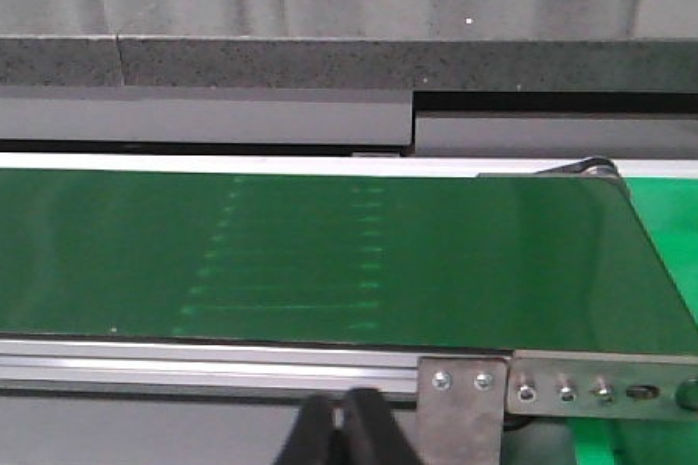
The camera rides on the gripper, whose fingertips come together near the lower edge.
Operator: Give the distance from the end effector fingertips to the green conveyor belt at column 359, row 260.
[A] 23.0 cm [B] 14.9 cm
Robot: A
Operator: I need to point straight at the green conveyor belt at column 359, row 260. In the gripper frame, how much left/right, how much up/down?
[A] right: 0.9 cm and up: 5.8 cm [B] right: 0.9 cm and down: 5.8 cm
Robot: B
